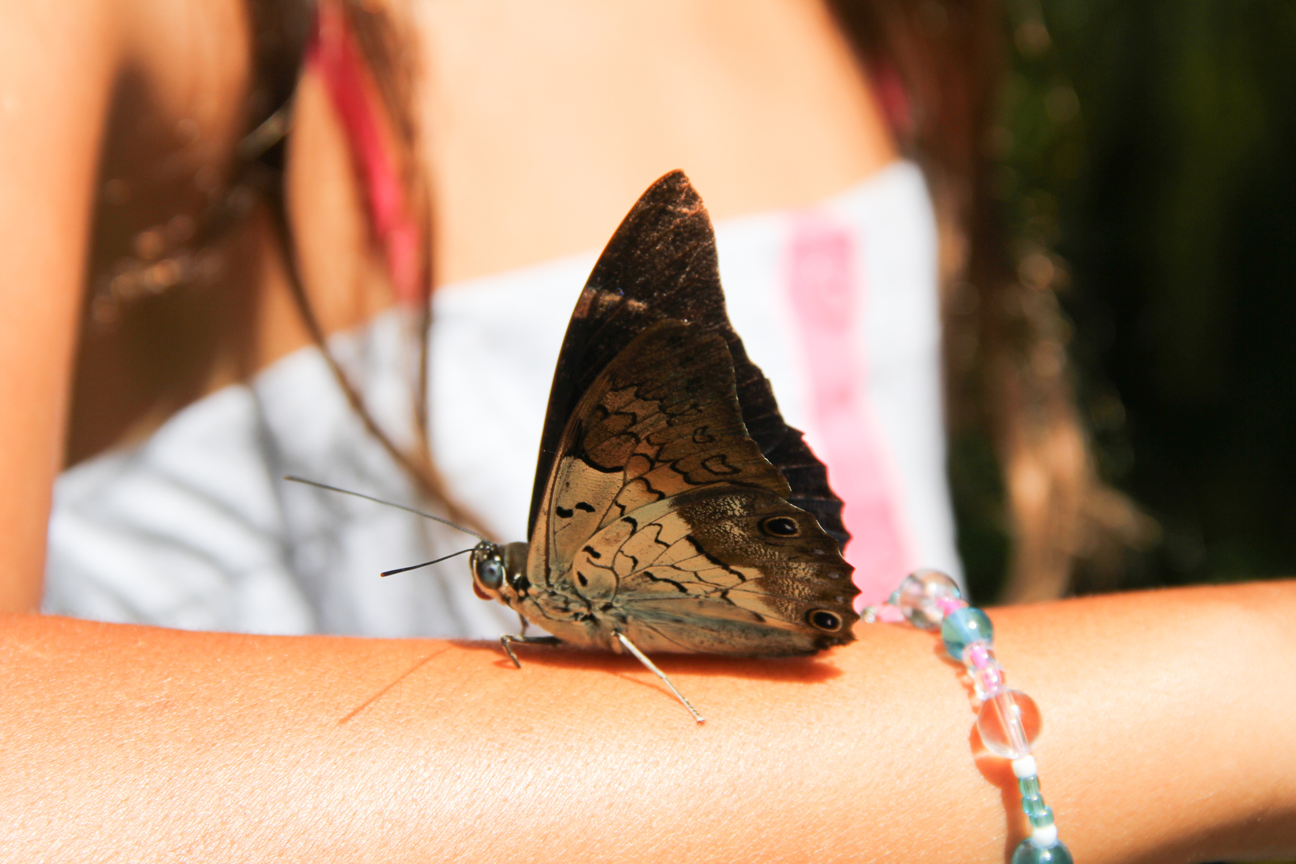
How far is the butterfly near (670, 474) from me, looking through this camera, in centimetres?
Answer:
13.2 centimetres.
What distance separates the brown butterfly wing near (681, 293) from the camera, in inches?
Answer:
5.0 inches.
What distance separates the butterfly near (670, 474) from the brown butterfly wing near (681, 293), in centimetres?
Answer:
2.2 centimetres.
